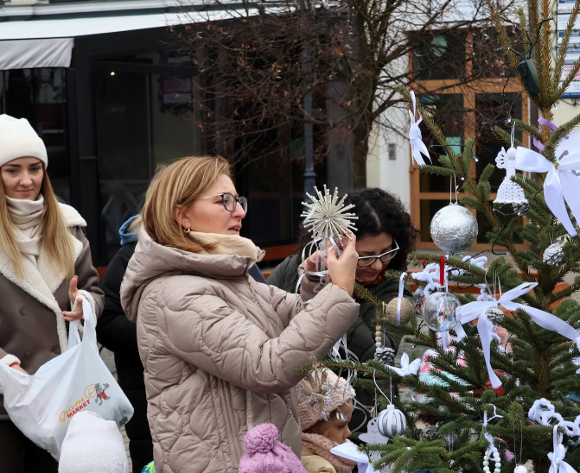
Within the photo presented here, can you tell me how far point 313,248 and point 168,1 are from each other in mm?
13881

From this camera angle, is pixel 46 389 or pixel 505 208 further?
pixel 46 389

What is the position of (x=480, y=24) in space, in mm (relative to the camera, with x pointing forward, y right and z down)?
(10173, 1948, -2172)

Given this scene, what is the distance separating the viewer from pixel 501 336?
3.24 meters

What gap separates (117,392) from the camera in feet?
12.7

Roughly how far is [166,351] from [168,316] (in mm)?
116

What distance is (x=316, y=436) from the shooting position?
3380 millimetres

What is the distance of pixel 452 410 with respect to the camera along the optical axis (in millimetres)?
2847

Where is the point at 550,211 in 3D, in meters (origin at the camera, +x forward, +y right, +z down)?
(2.77, 0.73, -0.07)

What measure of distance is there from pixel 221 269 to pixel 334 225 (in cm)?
36

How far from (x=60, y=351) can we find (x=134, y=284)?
1067 mm

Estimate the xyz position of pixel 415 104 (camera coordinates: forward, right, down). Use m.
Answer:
(2.90, 0.37, -0.38)

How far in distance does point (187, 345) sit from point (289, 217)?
47.1 feet

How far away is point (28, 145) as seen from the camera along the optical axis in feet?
12.9

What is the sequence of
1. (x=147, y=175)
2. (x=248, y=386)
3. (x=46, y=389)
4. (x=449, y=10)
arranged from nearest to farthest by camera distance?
(x=248, y=386)
(x=46, y=389)
(x=449, y=10)
(x=147, y=175)

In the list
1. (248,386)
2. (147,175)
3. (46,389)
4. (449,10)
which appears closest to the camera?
(248,386)

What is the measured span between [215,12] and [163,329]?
1135cm

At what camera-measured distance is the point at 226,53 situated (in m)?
11.3

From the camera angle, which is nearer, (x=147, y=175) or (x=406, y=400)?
(x=406, y=400)

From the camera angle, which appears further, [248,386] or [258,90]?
[258,90]

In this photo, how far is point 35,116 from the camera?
15021 millimetres

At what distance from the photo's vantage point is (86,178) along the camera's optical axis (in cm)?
1322

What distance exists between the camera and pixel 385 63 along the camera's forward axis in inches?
402
